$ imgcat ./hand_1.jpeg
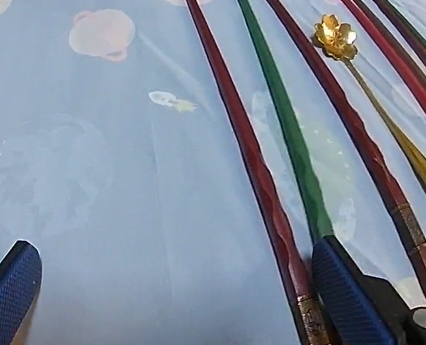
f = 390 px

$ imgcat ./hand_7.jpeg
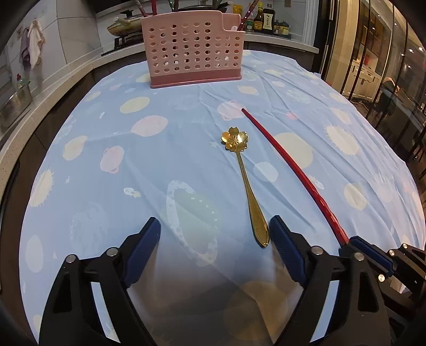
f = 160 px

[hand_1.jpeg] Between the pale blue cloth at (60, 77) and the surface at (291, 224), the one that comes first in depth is the surface at (291, 224).
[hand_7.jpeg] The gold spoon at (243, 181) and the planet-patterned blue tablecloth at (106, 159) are 15.1 centimetres apart.
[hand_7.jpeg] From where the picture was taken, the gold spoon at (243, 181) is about 14.1 centimetres away.
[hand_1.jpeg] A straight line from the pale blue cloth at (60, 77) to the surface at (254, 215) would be 10.3 centimetres long.
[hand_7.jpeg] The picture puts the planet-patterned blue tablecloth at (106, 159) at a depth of 15.8 centimetres.
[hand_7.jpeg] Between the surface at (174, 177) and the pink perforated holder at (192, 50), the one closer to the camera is the surface at (174, 177).
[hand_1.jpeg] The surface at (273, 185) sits 14.2 centimetres from the camera.
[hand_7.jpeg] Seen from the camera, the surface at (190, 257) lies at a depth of 10.2 centimetres.
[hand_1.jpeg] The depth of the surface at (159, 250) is 12.4 centimetres.
